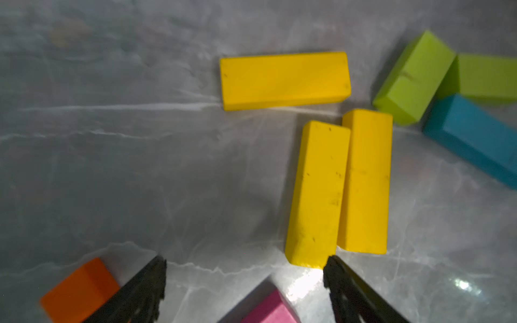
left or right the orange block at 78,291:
left
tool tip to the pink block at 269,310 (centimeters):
4
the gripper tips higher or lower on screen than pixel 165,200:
lower
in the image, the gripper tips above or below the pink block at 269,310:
above
